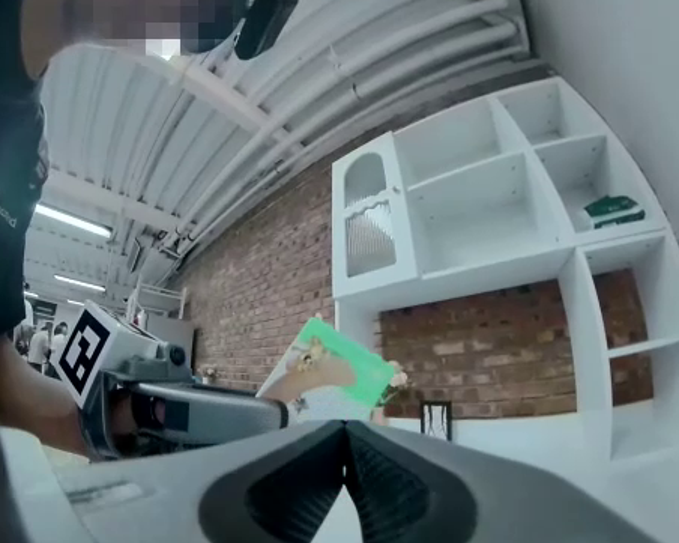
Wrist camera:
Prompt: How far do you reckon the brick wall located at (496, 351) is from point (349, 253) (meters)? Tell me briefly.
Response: The brick wall located at (496, 351) and point (349, 253) are 0.64 meters apart.

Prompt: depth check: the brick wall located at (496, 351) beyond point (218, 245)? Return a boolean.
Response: false

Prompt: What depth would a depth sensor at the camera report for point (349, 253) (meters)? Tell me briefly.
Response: The depth of point (349, 253) is 0.81 meters.

